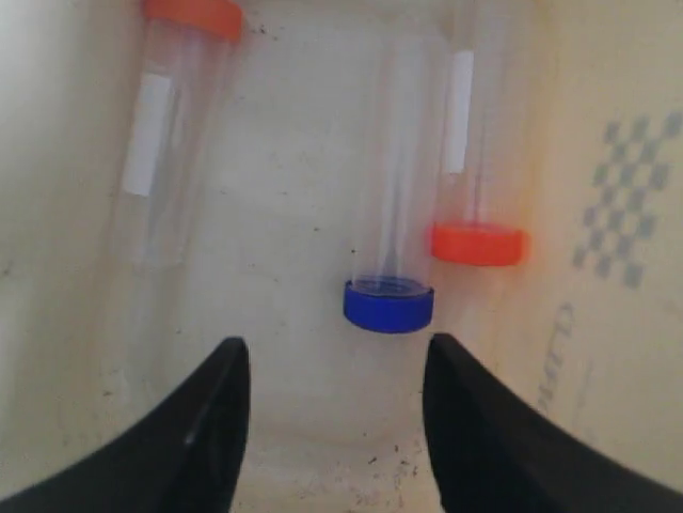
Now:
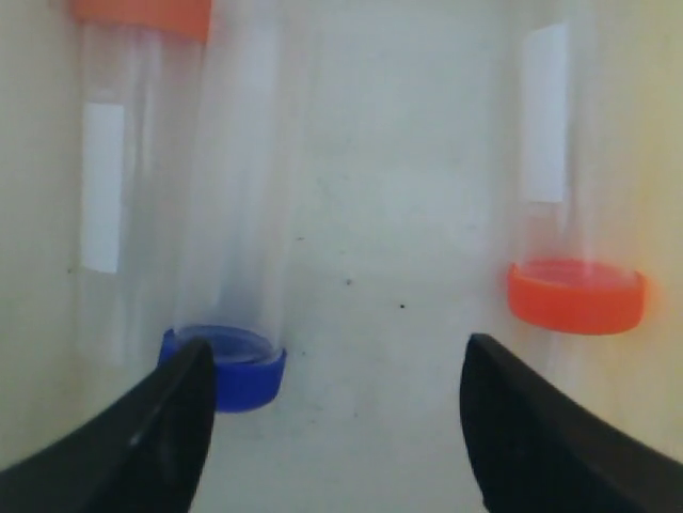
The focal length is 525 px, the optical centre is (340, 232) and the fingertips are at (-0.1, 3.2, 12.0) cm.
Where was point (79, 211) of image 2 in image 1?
[126, 149]
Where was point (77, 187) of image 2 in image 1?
[128, 133]
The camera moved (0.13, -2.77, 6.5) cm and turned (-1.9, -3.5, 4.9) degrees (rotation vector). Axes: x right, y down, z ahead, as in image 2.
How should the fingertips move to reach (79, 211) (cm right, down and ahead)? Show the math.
In image 1: (126, 149)
Lens distortion: small
Corrected for the turn = (126, 149) rotated by (1.9, 3.5, -4.9) degrees = (155, 150)
Shift in x = 155 - 79 = 76 px
Pixels from centre = 155 - 340 = -185 px
Depth = (focal length · move right - pixels from centre · move ahead) / shift = (525 · 0.13 - (-185) · 6.5) / 76 = (68.25 - (-1202.5)) / 76 = 1270.75 / 76 = 16.7 cm
Right of the camera = (x - centre x) · depth / focal length = (79 - 340) · 16.7 / 525 = -8.3 cm
Down from the camera = (y - centre y) · depth / focal length = (211 - 232) · 16.7 / 525 = -0.7 cm
From the fingertips = (right, down, depth) - fingertips = (-8.3, -0.7, 16.7) - (-0.1, 3.2, 12.0) = (-8.2, -3.9, 4.7) cm
Between the fingers? no
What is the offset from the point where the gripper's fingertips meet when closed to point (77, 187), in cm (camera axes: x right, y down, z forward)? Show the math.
In image 1: (128, 133)
Lens distortion: small
Corrected for the turn = (128, 133) rotated by (1.9, 3.5, -4.9) degrees = (155, 134)
Shift in x = 155 - 77 = 78 px
Pixels from centre = 155 - 340 = -185 px
Depth = (focal length · move right - pixels from centre · move ahead) / shift = (525 · 0.13 - (-185) · 6.5) / 78 = (68.25 - (-1202.5)) / 78 = 1270.75 / 78 = 16.3 cm
Right of the camera = (x - centre x) · depth / focal length = (77 - 340) · 16.3 / 525 = -8.2 cm
Down from the camera = (y - centre y) · depth / focal length = (187 - 232) · 16.3 / 525 = -1.4 cm
From the fingertips = (right, down, depth) - fingertips = (-8.2, -1.4, 16.3) - (-0.1, 3.2, 12.0) = (-8.1, -4.6, 4.3) cm
Between the fingers? no
